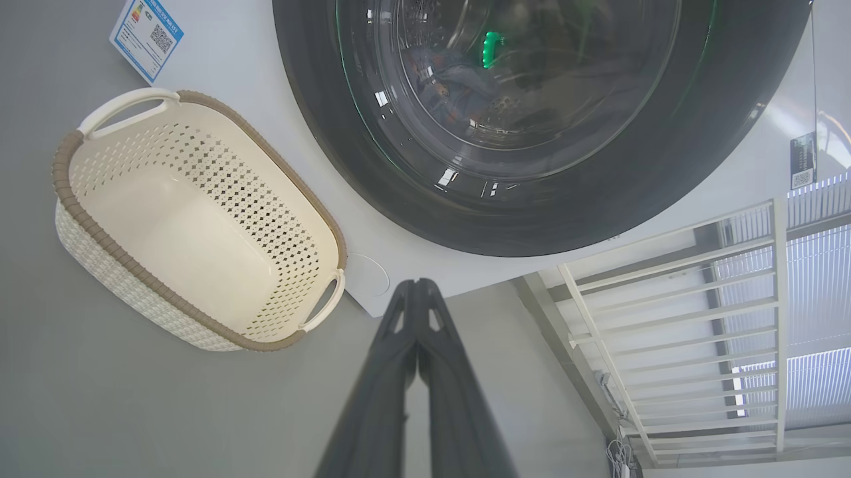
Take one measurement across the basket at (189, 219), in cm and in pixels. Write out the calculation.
Real span: about 29.2 cm
Edge pixels: (87, 117), (304, 333)
Apparent span = sqrt((304 - 87)^2 + (333 - 117)^2) = 306 px
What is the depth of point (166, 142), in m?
0.406
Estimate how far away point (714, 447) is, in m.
1.691
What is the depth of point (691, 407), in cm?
157.9
